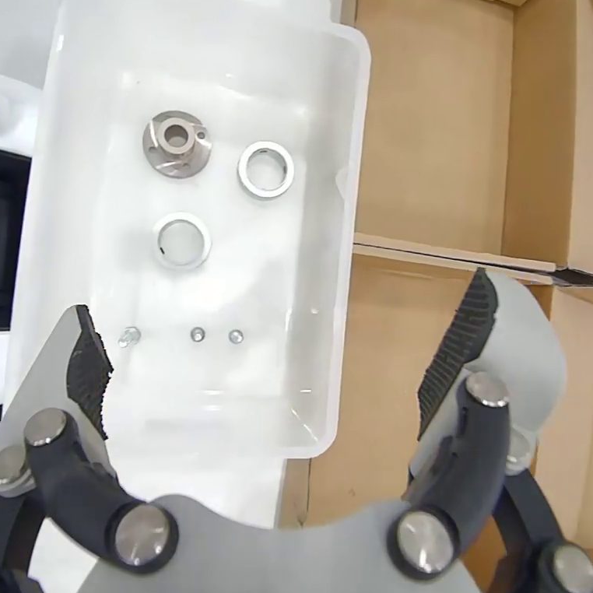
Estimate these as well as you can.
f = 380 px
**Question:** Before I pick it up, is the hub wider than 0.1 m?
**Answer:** No

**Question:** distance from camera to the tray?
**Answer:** 0.265 m

